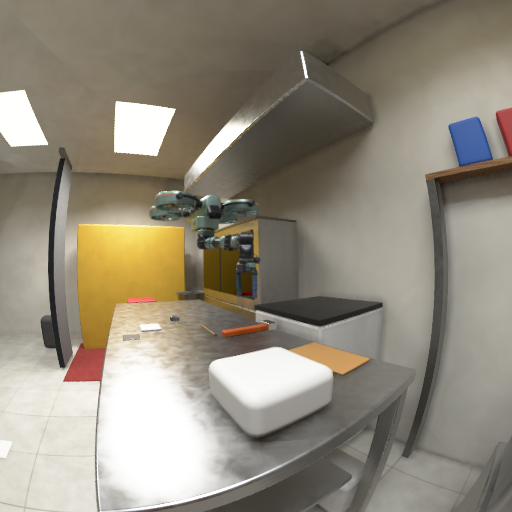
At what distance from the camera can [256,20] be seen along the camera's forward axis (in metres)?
1.117

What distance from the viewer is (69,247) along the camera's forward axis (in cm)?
330.5

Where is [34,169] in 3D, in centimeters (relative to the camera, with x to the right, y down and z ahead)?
(-405.3, -158.3, 276.0)

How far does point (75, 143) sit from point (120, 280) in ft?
7.104

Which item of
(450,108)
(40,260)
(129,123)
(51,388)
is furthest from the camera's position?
(40,260)

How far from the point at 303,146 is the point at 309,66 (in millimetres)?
781

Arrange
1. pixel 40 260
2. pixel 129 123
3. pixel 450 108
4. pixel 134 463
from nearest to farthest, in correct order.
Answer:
pixel 134 463
pixel 450 108
pixel 129 123
pixel 40 260

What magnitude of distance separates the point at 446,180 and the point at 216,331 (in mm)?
1500

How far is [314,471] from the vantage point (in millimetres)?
658

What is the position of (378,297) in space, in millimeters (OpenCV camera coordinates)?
(780, 264, 1353)

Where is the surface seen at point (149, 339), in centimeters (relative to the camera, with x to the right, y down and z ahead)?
(-52.4, 41.1, 103.4)

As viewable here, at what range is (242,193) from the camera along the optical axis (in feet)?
9.568

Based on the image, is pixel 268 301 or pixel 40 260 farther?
pixel 40 260

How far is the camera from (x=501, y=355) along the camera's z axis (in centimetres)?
63.6

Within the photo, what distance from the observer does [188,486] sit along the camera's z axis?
0.241m

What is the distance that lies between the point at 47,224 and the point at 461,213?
208.70 inches

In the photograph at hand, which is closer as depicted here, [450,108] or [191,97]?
[450,108]

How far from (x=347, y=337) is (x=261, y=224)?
108.3 centimetres

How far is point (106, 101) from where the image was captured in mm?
1805

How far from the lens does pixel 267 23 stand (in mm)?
1147

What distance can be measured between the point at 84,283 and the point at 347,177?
11.397ft

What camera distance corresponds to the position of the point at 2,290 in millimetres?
2479

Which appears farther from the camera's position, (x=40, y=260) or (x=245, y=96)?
(x=40, y=260)
